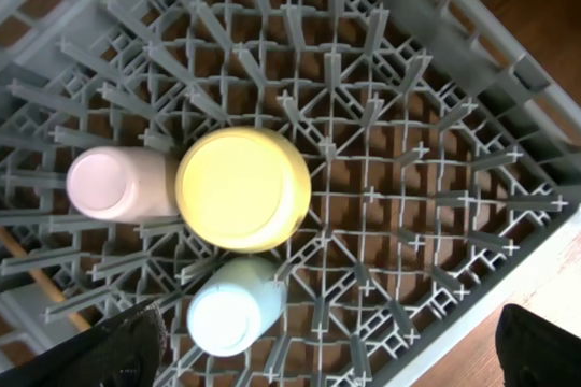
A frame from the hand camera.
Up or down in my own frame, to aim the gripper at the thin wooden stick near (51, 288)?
down
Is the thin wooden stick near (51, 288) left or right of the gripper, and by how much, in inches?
11.4 to the left
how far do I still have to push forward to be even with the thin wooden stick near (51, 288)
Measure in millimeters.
211
